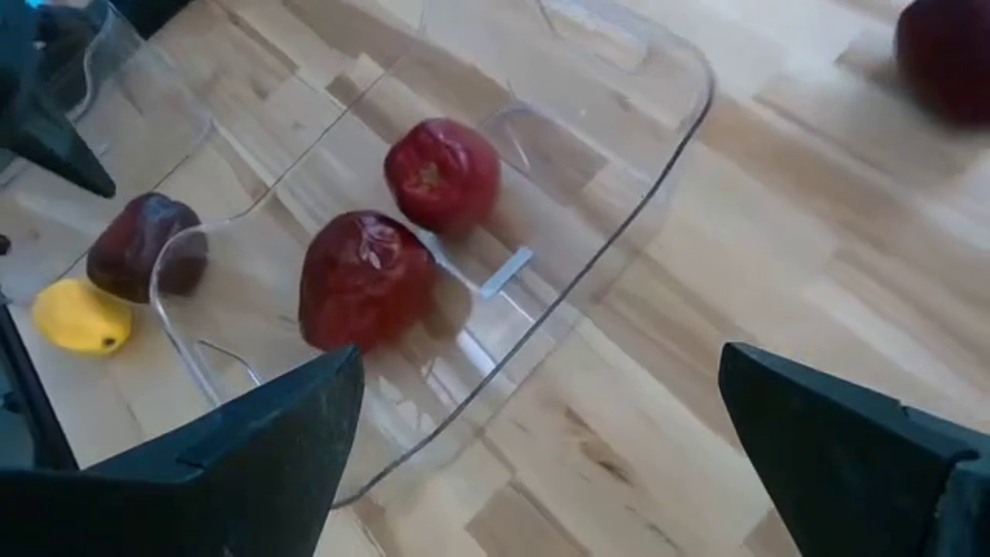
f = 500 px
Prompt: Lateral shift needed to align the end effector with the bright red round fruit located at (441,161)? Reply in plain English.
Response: The side-to-side move that centers the gripper on the bright red round fruit located at (441,161) is 4.5 centimetres left.

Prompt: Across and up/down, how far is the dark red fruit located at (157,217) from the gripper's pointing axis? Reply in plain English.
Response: The in-plane displacement from the gripper axis to the dark red fruit located at (157,217) amounts to 25.6 centimetres left and 2.5 centimetres down.

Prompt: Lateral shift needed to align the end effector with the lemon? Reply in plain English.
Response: The side-to-side move that centers the gripper on the lemon is 30.4 centimetres left.

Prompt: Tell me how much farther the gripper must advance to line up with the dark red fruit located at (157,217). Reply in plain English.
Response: The fingertips would draw even with the dark red fruit located at (157,217) after a forward move of 24.7 centimetres.

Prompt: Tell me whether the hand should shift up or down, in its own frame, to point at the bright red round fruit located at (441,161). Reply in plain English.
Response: To aim directly at the bright red round fruit located at (441,161), the end effector must shift, in its own frame, up.

